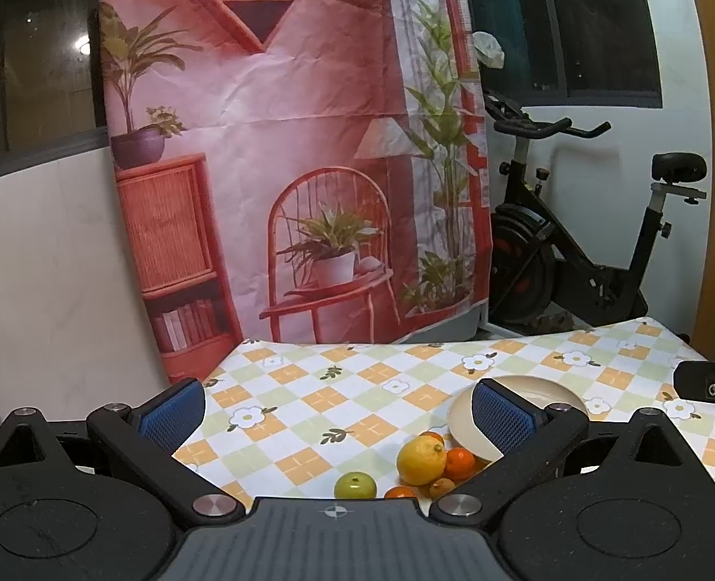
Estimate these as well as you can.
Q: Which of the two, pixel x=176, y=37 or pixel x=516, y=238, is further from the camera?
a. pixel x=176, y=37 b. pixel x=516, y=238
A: b. pixel x=516, y=238
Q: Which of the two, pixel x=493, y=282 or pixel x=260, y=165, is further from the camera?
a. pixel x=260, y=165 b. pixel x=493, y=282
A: b. pixel x=493, y=282
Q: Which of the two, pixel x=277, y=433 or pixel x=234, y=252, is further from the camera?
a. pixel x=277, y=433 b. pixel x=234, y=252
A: b. pixel x=234, y=252
